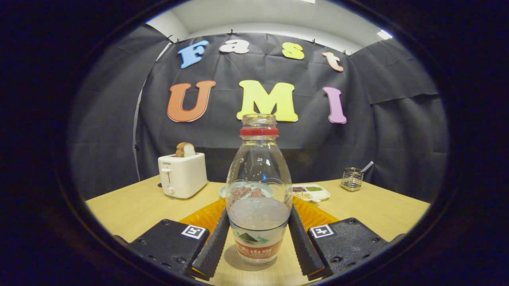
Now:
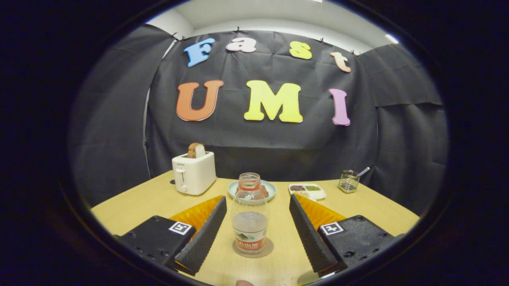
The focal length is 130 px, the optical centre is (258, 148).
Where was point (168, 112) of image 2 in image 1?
[159, 113]
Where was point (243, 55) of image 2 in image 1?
[236, 56]
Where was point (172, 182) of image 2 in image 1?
[160, 185]
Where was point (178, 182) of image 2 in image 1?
[164, 183]
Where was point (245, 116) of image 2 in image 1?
[238, 116]
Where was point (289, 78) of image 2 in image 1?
[282, 78]
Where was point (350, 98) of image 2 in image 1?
[344, 97]
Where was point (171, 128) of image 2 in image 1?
[161, 130]
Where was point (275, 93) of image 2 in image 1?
[268, 93]
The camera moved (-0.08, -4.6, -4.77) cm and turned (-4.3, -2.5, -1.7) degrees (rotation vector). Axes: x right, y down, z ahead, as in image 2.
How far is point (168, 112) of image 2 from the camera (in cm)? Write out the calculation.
Match in image 1: (159, 113)
Lens distortion: too large to triangulate
Depth by eye ≈ 66.6 cm
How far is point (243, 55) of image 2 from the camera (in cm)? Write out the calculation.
Match in image 1: (236, 56)
Lens distortion: too large to triangulate
Depth by eye ≈ 67.8 cm
